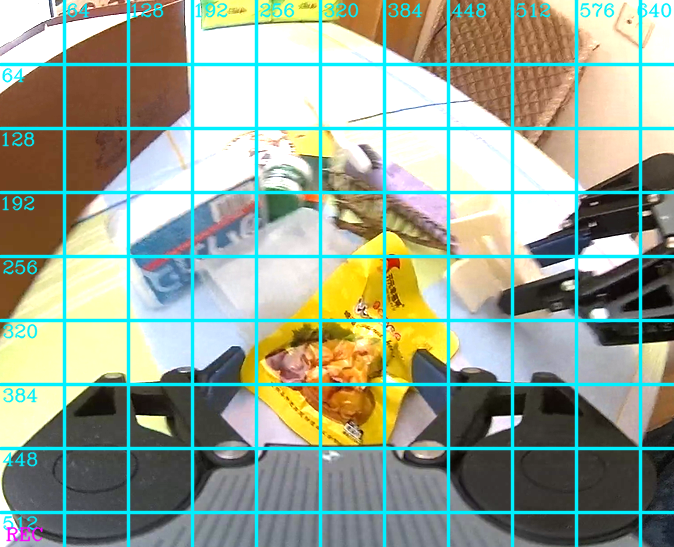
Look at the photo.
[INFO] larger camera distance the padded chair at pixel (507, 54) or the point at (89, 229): The padded chair at pixel (507, 54).
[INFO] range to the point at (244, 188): 16 cm.
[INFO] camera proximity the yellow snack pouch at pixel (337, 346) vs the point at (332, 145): The yellow snack pouch at pixel (337, 346).
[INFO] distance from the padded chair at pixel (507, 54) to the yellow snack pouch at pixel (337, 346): 84 cm.
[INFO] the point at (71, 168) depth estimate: 16 cm.
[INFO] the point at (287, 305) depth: 16 cm.
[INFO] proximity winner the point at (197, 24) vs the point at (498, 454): The point at (498, 454).
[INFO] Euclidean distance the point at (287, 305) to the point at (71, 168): 18 cm.
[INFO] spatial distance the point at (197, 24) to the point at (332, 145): 44 cm.
